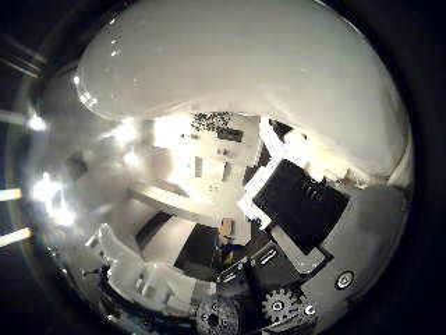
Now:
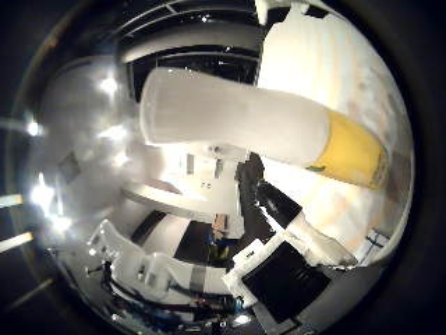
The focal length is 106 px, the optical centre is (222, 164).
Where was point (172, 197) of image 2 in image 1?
[178, 199]
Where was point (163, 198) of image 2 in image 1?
[169, 200]
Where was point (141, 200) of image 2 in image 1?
[147, 200]
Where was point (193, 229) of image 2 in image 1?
[197, 233]
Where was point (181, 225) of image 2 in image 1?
[186, 228]
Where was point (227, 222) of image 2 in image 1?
[234, 227]
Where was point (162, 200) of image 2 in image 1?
[168, 201]
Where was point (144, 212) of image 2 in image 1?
[149, 213]
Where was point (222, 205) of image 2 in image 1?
[229, 210]
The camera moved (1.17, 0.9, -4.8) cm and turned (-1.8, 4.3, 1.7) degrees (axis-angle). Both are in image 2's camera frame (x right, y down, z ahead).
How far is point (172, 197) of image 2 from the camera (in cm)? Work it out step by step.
Same point in image 1: (178, 199)
Lens distortion: small
Corrected for the turn = (178, 199) rotated by (1.8, -4.3, -1.7) degrees = (170, 198)
Parallax in x = 170 - 172 = -2 px, too small to triangulate
Estimated depth ≈ 266.1 cm
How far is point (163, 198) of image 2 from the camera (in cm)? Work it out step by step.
Same point in image 1: (169, 200)
Lens distortion: too large to triangulate
Estimated depth ≈ 256.1 cm
